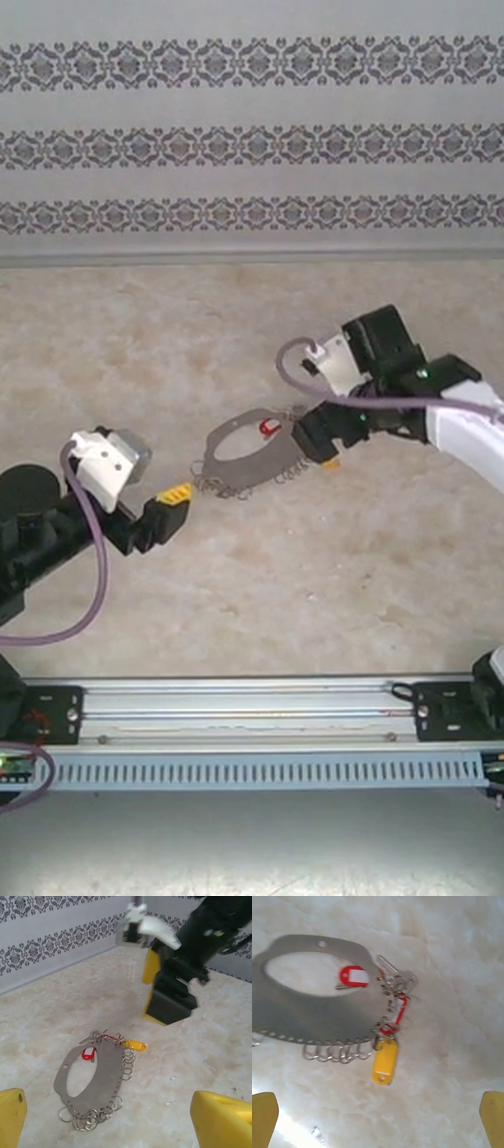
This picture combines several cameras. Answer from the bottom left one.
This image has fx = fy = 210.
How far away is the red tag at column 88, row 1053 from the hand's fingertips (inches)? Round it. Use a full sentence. From the end effector fingertips to the red tag at column 88, row 1053 it is 13 inches.
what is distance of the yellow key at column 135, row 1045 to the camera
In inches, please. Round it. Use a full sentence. The z-distance from the camera to the yellow key at column 135, row 1045 is 17 inches.
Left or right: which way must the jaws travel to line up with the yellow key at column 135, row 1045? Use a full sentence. The yellow key at column 135, row 1045 lies to the gripper's right.
